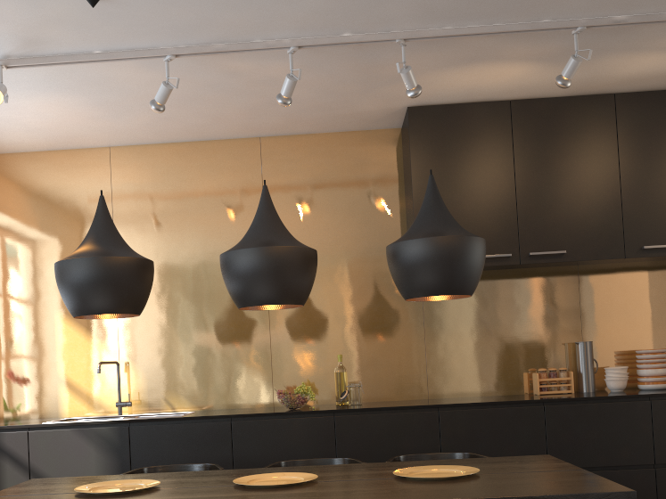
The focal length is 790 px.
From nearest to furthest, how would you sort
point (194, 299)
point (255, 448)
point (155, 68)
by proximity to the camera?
point (155, 68)
point (255, 448)
point (194, 299)

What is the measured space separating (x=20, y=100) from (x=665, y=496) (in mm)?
4447

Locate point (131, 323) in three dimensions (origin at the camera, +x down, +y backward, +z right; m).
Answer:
(0.51, -5.48, -1.42)

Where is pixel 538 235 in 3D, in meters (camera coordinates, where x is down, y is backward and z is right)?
(-0.08, -5.08, 1.30)

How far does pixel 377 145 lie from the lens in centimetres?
565

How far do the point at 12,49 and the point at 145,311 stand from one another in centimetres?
210

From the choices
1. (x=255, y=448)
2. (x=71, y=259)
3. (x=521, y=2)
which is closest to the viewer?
(x=71, y=259)

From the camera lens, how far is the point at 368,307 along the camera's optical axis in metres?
5.49

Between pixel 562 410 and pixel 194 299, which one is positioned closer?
pixel 562 410

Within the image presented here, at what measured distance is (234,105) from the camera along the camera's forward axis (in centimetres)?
498

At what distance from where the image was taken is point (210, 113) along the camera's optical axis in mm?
5101

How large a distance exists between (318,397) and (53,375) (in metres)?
1.88

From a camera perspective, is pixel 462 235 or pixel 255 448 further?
pixel 255 448

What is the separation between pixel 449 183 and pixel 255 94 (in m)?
1.34

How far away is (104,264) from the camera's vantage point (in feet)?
10.3

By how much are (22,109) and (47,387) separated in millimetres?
1912

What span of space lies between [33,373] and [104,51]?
251 centimetres

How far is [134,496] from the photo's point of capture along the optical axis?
2.99 metres

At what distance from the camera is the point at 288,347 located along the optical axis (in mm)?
5449

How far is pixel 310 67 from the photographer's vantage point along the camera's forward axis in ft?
14.6

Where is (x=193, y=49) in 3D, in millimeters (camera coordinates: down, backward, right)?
(-994, -4064, -698)

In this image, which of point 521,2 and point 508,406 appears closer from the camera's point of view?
point 521,2

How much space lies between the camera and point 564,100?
5202 mm
